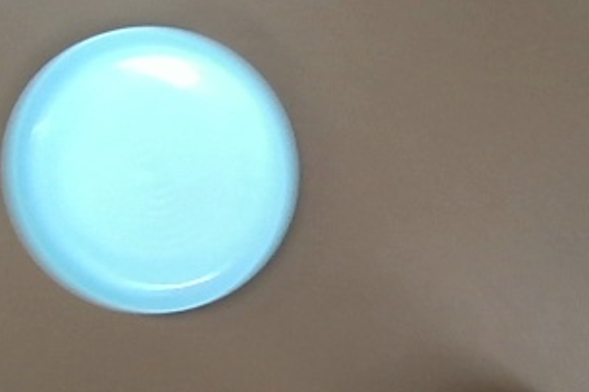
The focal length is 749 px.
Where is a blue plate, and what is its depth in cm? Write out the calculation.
Position in the image: (151, 167)
Endpoints: (0, 170), (299, 170)
Apparent span = 299 - 0 = 299 px
Real span ≈ 19.5 cm
Depth = focal length · real span / apparent span = 749 · 19.5 / 299 = 48.8 cm
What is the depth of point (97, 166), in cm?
49.8
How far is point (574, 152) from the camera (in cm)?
52.7
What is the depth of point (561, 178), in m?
0.53
